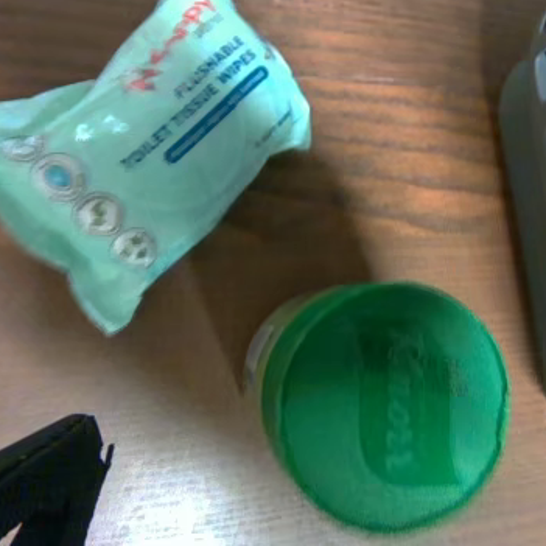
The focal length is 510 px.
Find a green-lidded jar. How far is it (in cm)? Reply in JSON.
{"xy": [380, 383], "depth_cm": 13.0}
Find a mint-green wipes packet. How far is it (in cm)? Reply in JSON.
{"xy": [111, 164], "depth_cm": 15.7}
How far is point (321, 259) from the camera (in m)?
0.215
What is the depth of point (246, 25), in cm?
18.2
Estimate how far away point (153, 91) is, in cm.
16.3
